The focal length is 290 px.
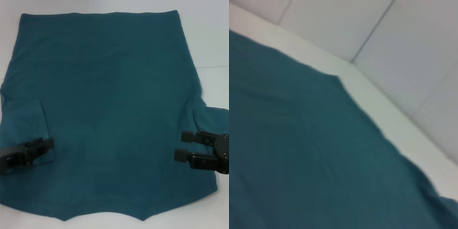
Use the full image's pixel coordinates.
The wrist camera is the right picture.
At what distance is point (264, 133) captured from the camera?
0.370 metres

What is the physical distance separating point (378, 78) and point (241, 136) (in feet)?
2.846

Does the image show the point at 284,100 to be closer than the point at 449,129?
Yes

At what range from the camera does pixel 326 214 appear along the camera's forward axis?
1.022 feet

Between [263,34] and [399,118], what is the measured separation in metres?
0.480

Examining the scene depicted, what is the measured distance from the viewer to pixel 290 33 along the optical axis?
100.0 centimetres

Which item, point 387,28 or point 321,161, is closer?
point 321,161

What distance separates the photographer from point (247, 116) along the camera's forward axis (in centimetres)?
38.1

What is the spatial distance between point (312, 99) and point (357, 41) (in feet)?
2.263

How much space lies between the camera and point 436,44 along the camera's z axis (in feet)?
3.312

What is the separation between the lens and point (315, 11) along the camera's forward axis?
1.024 meters

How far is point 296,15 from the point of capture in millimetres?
994

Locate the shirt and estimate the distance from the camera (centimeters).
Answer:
(288, 143), 38.5 centimeters

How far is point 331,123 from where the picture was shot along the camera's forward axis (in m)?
0.533

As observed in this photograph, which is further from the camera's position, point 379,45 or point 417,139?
point 379,45

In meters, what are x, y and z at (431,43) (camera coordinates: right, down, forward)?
(0.308, -0.248, 1.022)

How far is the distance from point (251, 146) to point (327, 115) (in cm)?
23.5

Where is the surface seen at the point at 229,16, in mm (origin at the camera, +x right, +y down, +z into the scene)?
(-275, -236, 711)
